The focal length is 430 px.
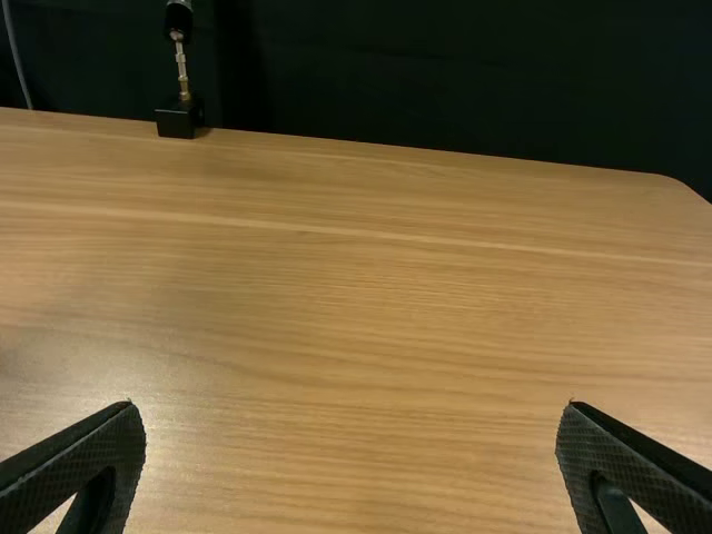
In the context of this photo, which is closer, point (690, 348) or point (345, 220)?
point (690, 348)

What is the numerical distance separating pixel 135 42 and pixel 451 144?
0.524 meters

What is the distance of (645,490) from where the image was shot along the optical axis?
6.7 cm

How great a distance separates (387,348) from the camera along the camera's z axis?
0.303 meters

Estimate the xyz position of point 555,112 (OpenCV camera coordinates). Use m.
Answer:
(0.326, -0.246, 0.676)

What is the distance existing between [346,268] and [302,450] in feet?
0.556

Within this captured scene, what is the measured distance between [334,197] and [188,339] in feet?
0.776

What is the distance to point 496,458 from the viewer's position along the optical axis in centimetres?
24.3

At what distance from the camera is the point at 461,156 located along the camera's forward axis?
1.961 ft

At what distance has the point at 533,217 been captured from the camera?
0.477 m

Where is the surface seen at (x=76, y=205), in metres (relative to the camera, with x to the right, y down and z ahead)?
(-0.262, -0.061, 0.411)

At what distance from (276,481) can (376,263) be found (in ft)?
0.678

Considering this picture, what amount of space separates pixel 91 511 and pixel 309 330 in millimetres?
229

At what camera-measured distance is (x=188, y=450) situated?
0.756 feet

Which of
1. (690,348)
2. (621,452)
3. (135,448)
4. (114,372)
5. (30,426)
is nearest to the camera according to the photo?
(621,452)

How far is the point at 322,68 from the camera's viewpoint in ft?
2.174

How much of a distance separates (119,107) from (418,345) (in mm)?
686

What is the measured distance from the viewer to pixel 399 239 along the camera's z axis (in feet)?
1.364

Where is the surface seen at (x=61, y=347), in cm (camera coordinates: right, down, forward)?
(-18.6, 5.1, 27.7)

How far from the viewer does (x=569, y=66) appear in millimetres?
636

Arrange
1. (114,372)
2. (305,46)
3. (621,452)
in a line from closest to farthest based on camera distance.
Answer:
(621,452)
(114,372)
(305,46)

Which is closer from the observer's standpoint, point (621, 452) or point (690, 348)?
point (621, 452)

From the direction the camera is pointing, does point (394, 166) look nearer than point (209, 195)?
No
